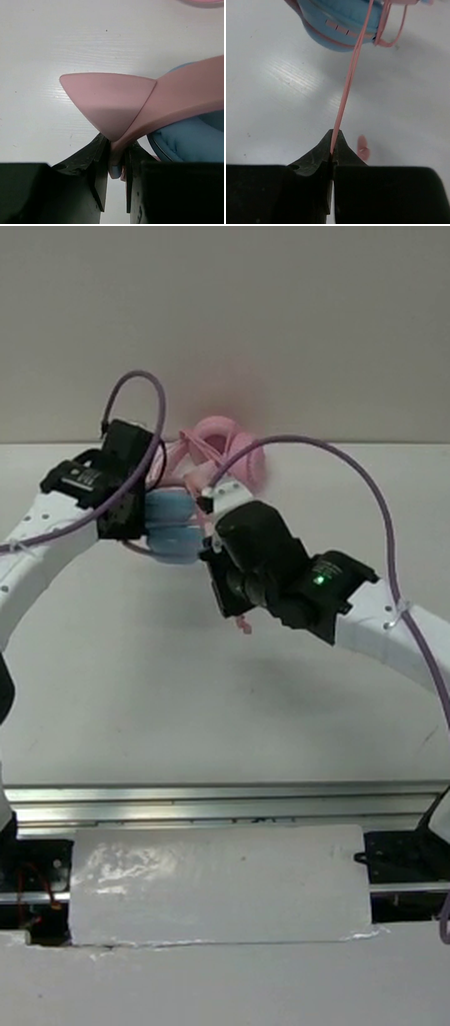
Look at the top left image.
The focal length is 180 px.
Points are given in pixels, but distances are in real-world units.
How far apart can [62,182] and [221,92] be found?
6.2cm

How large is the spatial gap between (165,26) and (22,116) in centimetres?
30.0

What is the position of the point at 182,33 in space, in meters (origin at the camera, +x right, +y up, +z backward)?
(0.113, 0.126, -0.286)

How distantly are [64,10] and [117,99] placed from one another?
0.935 ft

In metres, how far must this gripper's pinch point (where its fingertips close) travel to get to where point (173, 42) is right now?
0.214

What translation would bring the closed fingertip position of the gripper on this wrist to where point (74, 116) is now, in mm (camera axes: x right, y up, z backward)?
(-72, 9, -188)

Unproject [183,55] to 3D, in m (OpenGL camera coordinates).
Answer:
(0.117, 0.091, -0.290)

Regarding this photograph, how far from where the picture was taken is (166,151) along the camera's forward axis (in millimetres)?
96

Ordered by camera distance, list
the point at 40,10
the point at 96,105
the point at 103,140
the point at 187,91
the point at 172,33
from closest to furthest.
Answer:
1. the point at 187,91
2. the point at 96,105
3. the point at 103,140
4. the point at 172,33
5. the point at 40,10

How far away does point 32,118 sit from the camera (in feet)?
1.152

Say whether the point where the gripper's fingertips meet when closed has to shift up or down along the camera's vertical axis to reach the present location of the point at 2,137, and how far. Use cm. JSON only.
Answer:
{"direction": "down", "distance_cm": 3.1}

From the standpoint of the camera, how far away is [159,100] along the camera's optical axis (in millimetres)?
83

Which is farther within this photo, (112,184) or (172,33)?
(112,184)

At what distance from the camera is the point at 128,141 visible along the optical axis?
102 mm

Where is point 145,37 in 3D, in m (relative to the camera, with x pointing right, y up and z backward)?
(0.055, 0.121, -0.296)

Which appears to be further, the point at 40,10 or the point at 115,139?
the point at 40,10

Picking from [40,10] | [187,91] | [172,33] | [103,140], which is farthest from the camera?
[40,10]

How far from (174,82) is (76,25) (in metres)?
0.281

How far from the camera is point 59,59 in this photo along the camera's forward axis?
0.326 m

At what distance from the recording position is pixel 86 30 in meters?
0.311

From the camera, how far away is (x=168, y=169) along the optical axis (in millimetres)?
33

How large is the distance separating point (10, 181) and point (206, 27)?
33.1cm

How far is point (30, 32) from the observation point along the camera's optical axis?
1.075 ft

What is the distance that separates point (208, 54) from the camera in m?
0.284

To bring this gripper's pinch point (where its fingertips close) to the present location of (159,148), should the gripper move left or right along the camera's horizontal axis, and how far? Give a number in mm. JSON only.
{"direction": "right", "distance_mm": 22}
